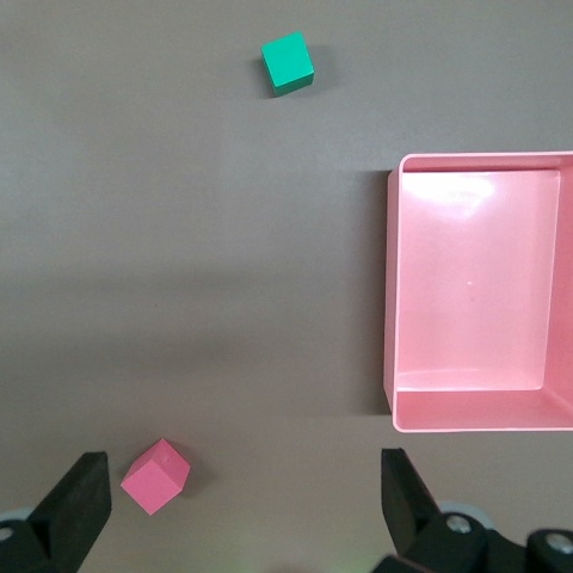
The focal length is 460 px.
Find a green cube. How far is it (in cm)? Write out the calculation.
Pixel: (285, 56)
Edges: (268, 70), (310, 56)
Span in pixels = √((310 − 268)² + (70 − 56)²) = 44 px
Real span ≈ 5.1 cm
Distance from the camera = focal length × real span / span in pixels = 460 × 5.1 / 44 = 53.3 cm
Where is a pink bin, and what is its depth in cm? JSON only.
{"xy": [503, 238], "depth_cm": 60.7}
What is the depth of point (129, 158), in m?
0.602
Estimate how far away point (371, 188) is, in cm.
60.2
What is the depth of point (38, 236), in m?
0.622
